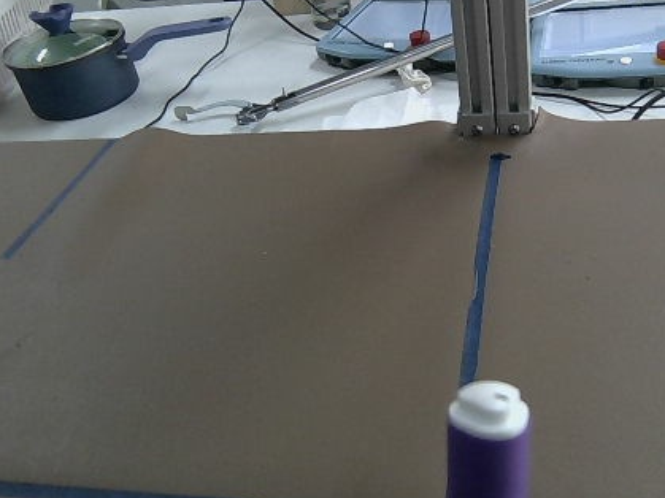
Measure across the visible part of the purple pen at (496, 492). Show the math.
True span ≈ 1.5 cm
Opposite edges: (448, 491), (527, 493)
Span in pixels = sqrt((527 - 448)^2 + (493 - 491)^2) = 79 px
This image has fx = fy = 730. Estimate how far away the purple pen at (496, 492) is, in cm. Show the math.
Depth = focal length * true span / span in pixels = 730 * 1.5 / 79 = 13.9 cm
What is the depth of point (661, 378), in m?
0.425
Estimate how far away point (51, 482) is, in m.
0.420
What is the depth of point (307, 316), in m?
0.506
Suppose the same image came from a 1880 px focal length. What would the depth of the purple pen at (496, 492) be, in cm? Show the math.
Depth = focal length * true span / span in pixels = 1880 * 1.5 / 79 = 35.7 cm
